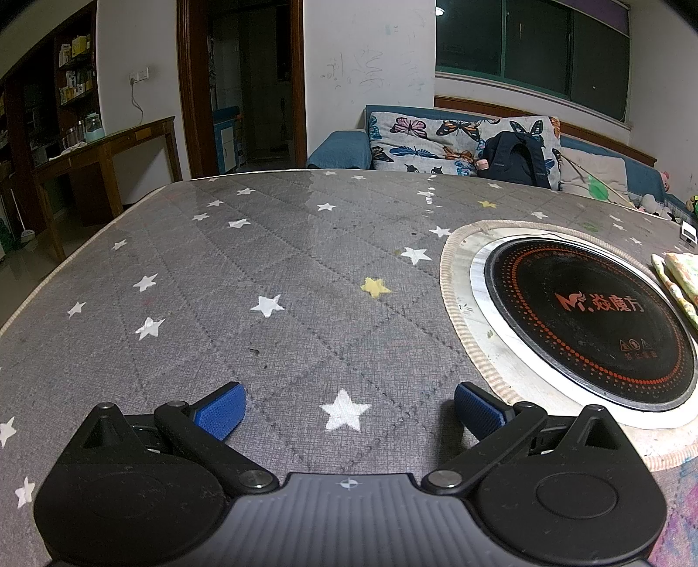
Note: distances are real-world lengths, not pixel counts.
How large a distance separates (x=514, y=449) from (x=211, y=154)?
7.560 ft

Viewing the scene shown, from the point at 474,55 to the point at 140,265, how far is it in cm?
251.0

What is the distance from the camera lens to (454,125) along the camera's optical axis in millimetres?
1345

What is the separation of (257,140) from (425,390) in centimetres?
358.3

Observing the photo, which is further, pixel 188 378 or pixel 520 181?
pixel 520 181

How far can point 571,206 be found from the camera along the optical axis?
377 millimetres

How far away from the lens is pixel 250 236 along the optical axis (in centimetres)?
28.5

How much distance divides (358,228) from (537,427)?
0.242 metres

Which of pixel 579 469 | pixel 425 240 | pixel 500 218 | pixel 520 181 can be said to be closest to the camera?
pixel 579 469

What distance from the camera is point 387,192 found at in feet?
1.214

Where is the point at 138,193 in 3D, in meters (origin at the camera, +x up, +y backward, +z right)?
(0.768, -1.798, -1.466)

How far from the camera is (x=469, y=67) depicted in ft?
5.756

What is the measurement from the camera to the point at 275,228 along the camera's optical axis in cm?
29.5

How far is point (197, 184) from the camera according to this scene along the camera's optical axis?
0.450 metres

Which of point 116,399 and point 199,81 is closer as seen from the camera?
point 116,399

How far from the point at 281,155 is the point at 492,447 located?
3.379m

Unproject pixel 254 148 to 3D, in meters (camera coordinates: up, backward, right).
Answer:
(1.639, -3.025, -1.021)

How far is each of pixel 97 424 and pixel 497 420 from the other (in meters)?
0.126

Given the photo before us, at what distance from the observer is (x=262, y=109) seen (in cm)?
292.3

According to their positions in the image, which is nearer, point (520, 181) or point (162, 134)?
point (520, 181)

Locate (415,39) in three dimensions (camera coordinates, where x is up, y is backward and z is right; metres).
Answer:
(1.391, -1.257, 0.338)

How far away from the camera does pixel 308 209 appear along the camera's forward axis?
331 millimetres

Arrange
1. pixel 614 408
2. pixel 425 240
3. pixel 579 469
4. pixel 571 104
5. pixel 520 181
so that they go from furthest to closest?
pixel 571 104, pixel 520 181, pixel 425 240, pixel 614 408, pixel 579 469
